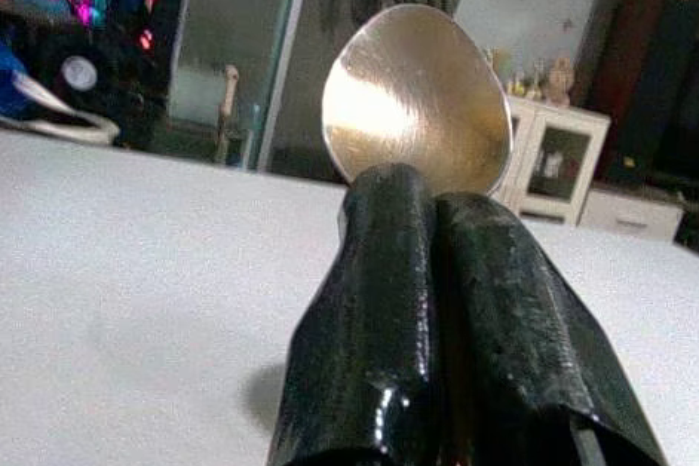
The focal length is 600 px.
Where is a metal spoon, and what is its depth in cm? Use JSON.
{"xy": [414, 95], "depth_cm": 13.3}
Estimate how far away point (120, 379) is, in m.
0.33
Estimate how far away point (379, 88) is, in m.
0.13
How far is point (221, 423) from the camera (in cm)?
31.2
